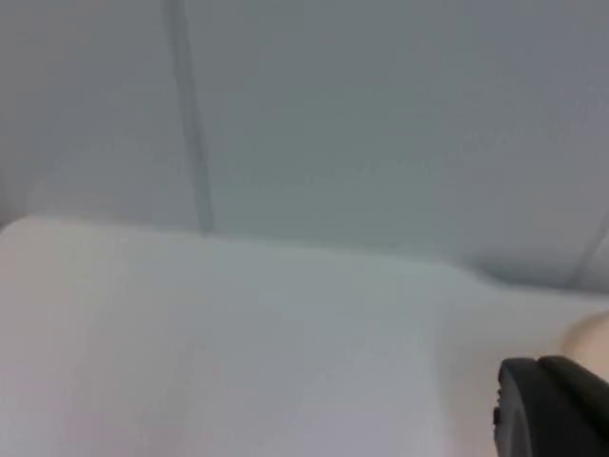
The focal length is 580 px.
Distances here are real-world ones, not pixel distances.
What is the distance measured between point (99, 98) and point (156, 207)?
0.14 meters

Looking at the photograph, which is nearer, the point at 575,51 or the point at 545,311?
the point at 575,51

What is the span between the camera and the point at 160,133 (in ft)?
1.81

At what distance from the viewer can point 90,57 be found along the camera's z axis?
497 millimetres

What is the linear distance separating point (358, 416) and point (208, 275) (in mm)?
205

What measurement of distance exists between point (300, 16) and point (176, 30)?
0.332ft

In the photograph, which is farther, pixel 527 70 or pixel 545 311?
pixel 545 311

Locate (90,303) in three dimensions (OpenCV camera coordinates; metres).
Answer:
(-0.205, 0.061, 0.555)

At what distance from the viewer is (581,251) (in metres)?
0.63

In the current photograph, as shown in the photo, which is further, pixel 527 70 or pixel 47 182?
pixel 47 182

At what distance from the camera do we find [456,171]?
1.830ft

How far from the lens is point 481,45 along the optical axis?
0.46 metres

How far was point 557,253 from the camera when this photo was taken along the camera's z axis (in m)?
0.63

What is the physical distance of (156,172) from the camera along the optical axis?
59.1cm

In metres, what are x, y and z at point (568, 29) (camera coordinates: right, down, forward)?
(0.197, -0.159, 0.445)

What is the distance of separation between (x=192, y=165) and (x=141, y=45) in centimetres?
13.0

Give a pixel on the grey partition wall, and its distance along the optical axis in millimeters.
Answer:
(381, 115), 516 millimeters

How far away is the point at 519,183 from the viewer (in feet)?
1.84
